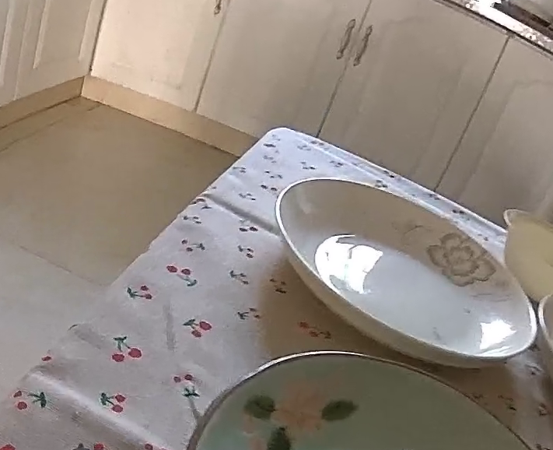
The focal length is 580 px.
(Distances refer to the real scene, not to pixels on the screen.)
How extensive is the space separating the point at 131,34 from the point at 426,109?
931mm

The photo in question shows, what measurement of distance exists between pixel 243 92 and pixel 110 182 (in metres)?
0.540

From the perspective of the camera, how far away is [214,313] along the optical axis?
28.1cm

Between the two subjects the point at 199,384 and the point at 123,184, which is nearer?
the point at 199,384

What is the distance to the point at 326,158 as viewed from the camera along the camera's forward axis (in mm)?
507

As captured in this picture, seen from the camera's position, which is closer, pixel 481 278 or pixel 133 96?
pixel 481 278

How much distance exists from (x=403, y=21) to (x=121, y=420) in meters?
1.532

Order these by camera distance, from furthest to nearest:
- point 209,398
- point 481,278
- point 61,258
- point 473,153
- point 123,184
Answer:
point 473,153
point 123,184
point 61,258
point 481,278
point 209,398

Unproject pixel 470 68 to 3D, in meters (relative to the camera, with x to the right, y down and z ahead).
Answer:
(0.537, -0.450, 1.532)

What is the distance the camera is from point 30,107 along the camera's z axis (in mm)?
1569

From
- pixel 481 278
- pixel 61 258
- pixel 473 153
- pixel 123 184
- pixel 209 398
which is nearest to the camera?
pixel 209 398

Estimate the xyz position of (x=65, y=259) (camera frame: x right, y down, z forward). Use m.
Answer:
(-0.415, 0.059, 1.098)

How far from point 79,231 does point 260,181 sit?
868mm

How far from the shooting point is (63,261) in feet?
3.574

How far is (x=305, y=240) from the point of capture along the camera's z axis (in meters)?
0.361

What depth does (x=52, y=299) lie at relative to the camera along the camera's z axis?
3.246 feet

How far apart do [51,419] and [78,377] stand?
0.98 inches

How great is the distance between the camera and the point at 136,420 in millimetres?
211

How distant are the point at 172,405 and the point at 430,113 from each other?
152.2 cm

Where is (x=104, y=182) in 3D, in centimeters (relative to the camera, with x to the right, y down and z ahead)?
(-42.2, -11.3, 140.0)

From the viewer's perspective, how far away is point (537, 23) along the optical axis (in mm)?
1618

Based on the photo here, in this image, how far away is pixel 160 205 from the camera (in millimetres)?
1393

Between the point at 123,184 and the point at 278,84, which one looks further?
the point at 278,84
